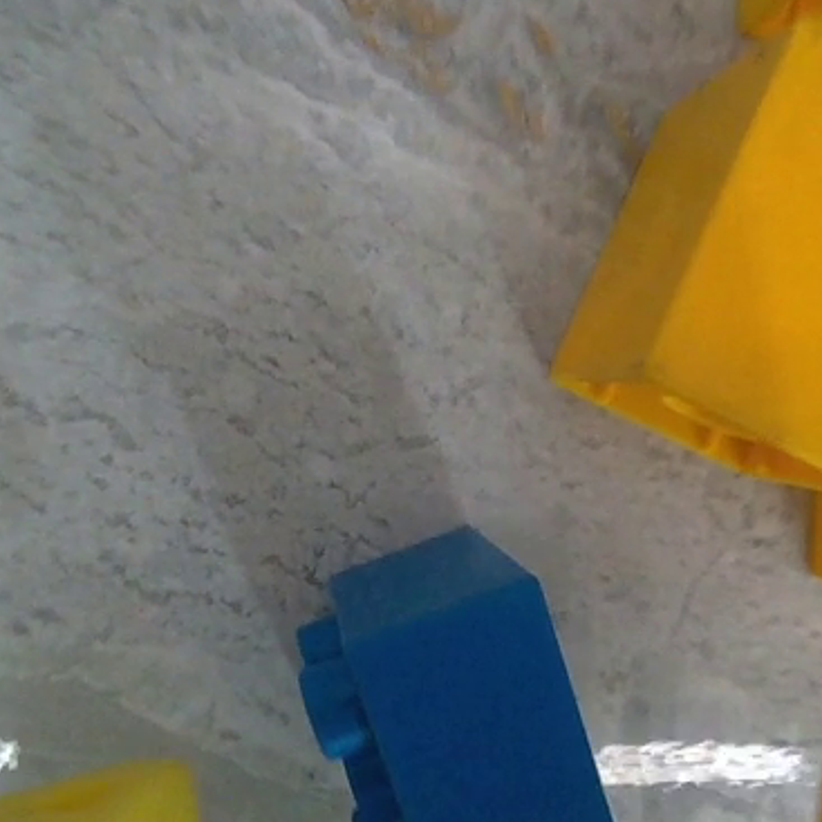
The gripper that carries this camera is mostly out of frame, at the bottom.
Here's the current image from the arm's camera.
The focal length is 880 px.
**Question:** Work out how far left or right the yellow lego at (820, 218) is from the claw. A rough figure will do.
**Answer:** 3 centimetres right

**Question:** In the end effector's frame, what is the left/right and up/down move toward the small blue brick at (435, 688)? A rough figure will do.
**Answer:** 1 centimetre left and 2 centimetres up

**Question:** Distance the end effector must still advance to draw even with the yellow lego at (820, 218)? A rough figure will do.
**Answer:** 2 centimetres

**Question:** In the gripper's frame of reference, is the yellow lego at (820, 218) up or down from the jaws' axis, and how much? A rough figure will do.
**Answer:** 6 centimetres up

